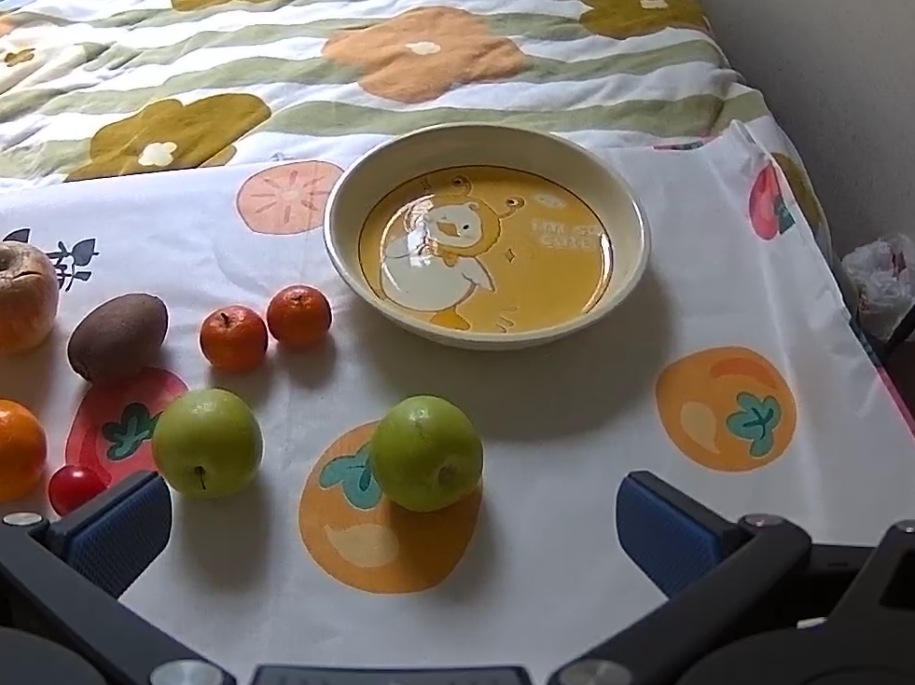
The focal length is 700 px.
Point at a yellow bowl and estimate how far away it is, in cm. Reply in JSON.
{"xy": [475, 234], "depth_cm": 45.6}
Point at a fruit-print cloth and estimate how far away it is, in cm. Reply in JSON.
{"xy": [729, 376], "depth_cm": 37.8}
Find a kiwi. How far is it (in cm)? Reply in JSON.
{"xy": [123, 335], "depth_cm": 38.0}
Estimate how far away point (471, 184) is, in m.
0.488
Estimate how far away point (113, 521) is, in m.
0.103
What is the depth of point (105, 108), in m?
0.966
